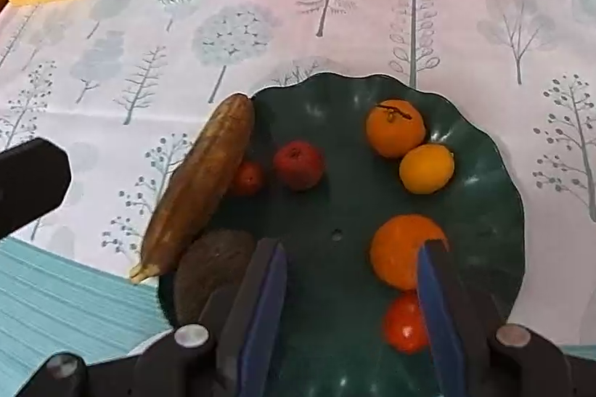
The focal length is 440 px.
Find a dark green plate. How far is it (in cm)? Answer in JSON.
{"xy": [334, 365], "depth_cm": 24.3}
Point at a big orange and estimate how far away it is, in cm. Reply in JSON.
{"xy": [394, 244], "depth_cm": 24.9}
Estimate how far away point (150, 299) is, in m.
0.28
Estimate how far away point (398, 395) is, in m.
0.22
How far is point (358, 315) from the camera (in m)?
0.26
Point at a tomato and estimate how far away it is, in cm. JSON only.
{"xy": [406, 335], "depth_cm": 23.0}
